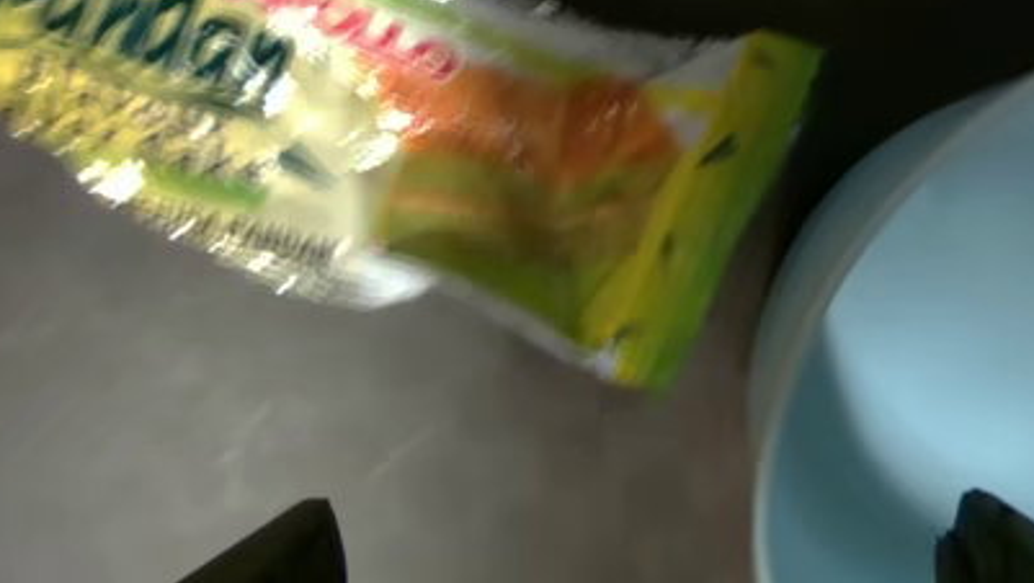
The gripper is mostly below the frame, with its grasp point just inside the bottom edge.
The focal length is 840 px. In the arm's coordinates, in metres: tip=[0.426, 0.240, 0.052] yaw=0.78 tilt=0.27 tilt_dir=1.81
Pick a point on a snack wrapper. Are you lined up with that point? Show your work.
Snack wrapper: pixel (364, 125)
Spot straight below the gripper: (585, 393)
Gap right in the picture ≈ -0.033 m
Gap up in the picture ≈ 0.049 m
Picture right, in the arm's axes = (cos(yaw), sin(yaw)) = (cos(0.78), sin(0.78)) = (0.711, 0.703)
Picture up, in the arm's axes = (-sin(yaw), cos(yaw)) = (-0.703, 0.711)
Move = gap right * picture right + gap up * picture up = -0.033 * (0.711, 0.703) + 0.049 * (-0.703, 0.711) = (-0.058, 0.012) m
New position = tip + move = (0.426, 0.240) + (-0.058, 0.012) = (0.368, 0.252) m
Distance to move = sqrt((-0.058)^2 + 0.012^2) = 0.059 m
Lined up (within 0.02 m)? 0.059 >= 0.02, so no
